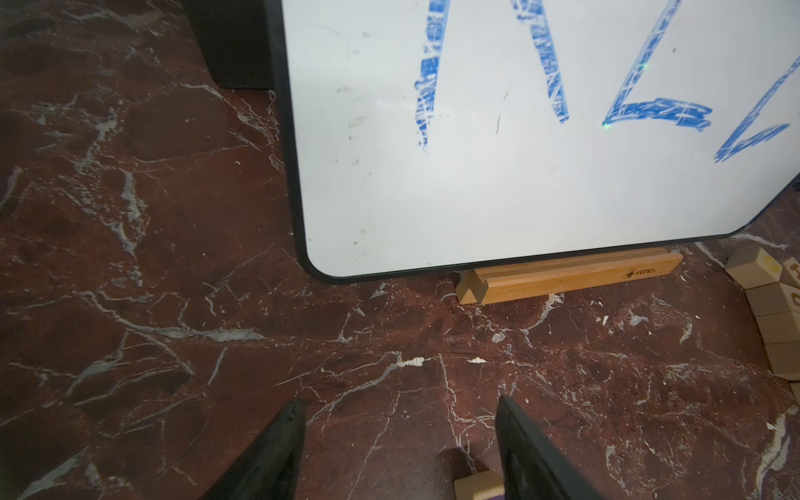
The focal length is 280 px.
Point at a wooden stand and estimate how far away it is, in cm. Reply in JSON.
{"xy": [501, 283], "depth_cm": 18.4}
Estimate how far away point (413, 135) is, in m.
0.127
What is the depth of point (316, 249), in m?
0.150
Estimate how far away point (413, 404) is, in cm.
19.9
